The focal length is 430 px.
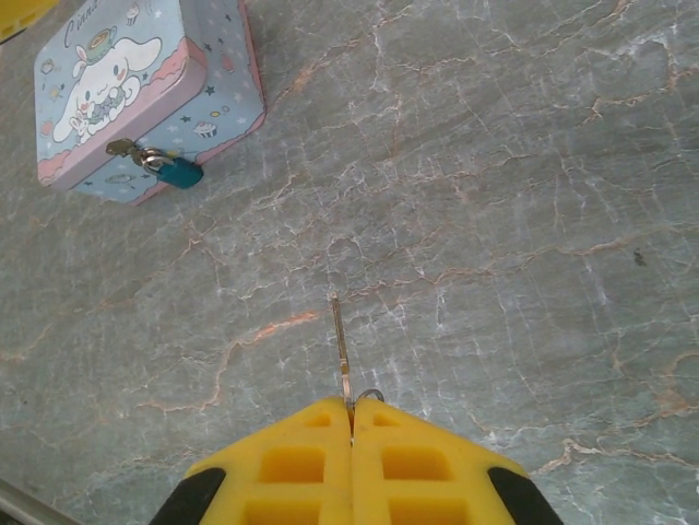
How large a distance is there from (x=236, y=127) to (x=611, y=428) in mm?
291

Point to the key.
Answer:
[341, 351]

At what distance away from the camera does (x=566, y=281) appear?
8.00 inches

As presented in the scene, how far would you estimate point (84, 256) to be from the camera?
1.369 feet

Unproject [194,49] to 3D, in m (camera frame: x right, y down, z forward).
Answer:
(-0.098, -0.129, 0.262)

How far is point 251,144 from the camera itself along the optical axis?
0.32 m

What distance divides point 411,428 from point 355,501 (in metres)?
0.02

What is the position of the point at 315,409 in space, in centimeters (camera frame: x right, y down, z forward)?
(-0.8, 3.0, 8.4)

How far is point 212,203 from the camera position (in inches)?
13.17

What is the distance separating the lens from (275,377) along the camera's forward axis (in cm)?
28.1

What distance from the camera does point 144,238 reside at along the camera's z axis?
1.218 ft

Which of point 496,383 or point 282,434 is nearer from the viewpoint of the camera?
point 282,434

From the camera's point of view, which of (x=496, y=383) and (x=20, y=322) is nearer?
(x=496, y=383)

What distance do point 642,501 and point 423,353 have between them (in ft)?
0.37

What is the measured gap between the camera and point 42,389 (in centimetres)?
42.4

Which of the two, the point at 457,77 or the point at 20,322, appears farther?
the point at 20,322

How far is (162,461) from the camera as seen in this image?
1.063ft

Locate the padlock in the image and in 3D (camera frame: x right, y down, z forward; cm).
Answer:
(180, 171), at (-13.4, -6.8, 32.9)

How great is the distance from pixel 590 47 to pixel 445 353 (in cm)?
17.2
